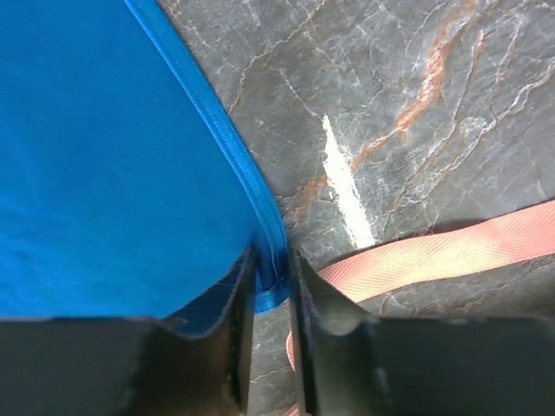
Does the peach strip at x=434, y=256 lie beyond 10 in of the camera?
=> No.
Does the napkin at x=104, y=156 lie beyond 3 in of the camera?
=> Yes.
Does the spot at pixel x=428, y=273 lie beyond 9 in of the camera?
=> No.
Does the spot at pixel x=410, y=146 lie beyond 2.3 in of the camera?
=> Yes.
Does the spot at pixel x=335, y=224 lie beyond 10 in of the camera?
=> No.
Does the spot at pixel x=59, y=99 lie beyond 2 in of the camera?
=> Yes.
